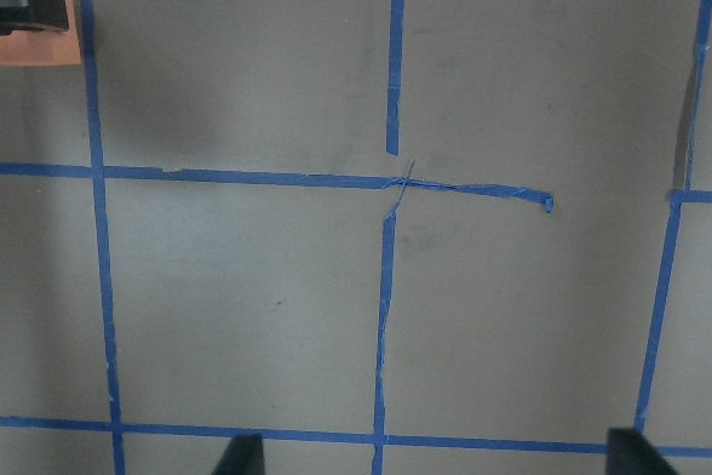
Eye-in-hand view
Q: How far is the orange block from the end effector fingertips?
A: around 39.6 cm
